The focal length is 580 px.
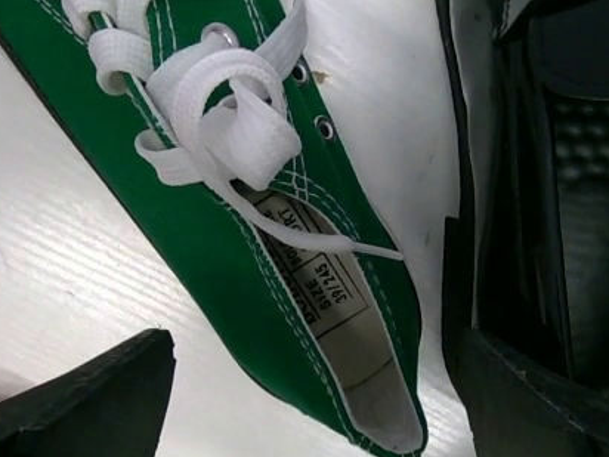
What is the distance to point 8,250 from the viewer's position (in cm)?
21.4

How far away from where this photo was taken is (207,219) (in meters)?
0.166

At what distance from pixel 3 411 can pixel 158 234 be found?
91 mm

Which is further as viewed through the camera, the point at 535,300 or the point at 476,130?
the point at 476,130

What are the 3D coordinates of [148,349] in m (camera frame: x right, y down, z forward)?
(-0.037, 0.029, 0.137)

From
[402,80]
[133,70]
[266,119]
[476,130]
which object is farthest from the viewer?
[402,80]

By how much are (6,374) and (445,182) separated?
18.0cm

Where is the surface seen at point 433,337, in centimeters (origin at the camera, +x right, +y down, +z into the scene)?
(5.0, 4.2, 21.7)

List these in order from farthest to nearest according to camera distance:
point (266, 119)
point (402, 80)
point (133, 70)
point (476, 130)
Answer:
point (402, 80) → point (476, 130) → point (133, 70) → point (266, 119)

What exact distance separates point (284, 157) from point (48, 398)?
0.195 ft

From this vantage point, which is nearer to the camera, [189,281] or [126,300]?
[189,281]

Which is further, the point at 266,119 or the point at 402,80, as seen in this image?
the point at 402,80

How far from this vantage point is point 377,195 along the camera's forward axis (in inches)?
8.26

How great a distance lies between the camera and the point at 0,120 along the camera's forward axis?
0.207 metres

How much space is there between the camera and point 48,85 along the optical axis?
0.176 meters

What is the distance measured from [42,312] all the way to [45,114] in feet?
0.235

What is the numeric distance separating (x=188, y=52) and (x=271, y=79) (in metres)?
0.022

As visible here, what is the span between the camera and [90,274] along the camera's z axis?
0.705 feet

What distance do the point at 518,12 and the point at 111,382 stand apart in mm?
126

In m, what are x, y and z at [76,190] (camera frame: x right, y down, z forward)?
(-0.080, -0.013, 0.210)

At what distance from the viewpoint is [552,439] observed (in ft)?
0.282

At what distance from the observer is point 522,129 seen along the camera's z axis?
14.3 cm

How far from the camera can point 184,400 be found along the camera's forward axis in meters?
0.222
